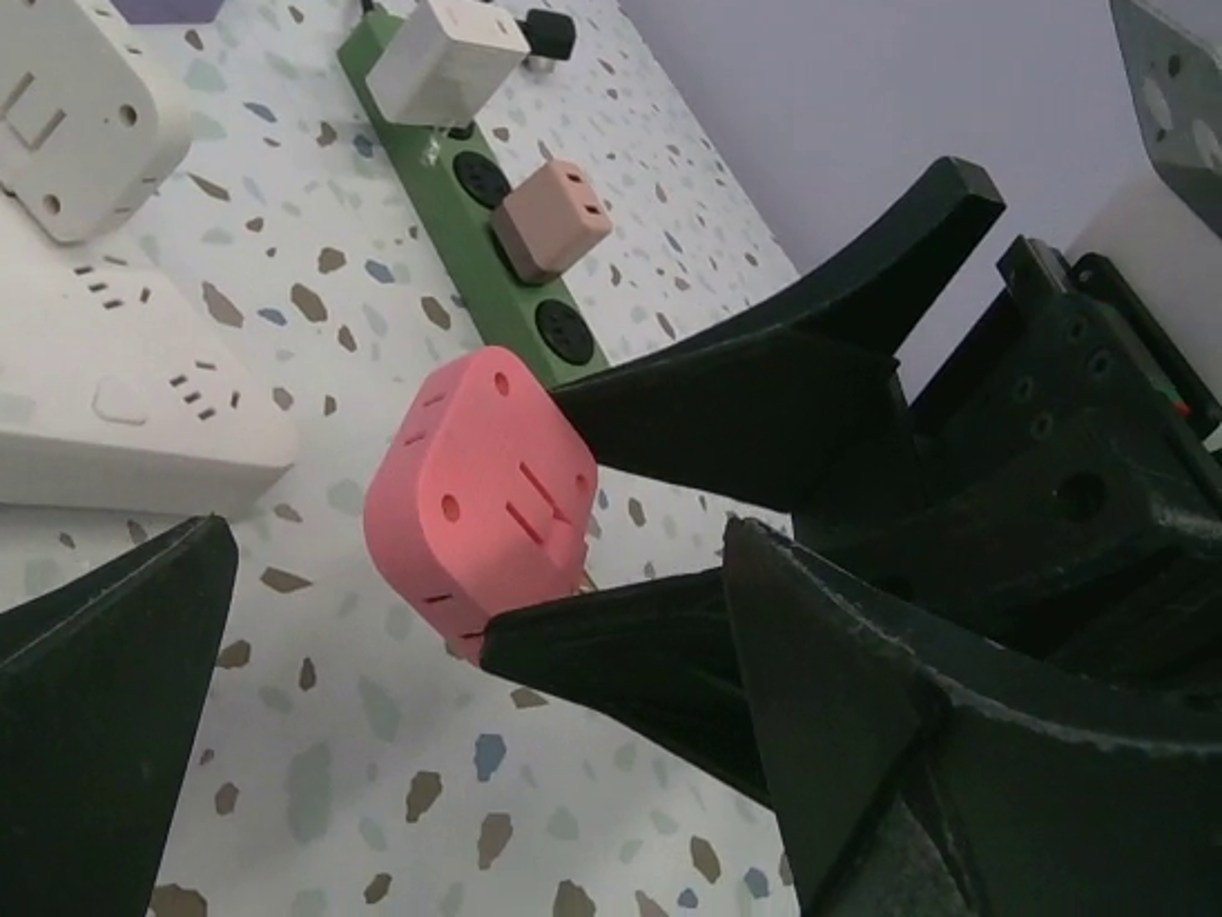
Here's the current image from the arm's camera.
Input: If a cord tied at the lens exactly reached the white socket block at (456, 47), would it be too short for the pale pink adapter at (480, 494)?
Output: No
Input: Adding atmospheric haze in post, where far objects fade toward gray, which of the pale pink adapter or the white socket block at (456, 47) would keep more of its original color?
Output: The pale pink adapter
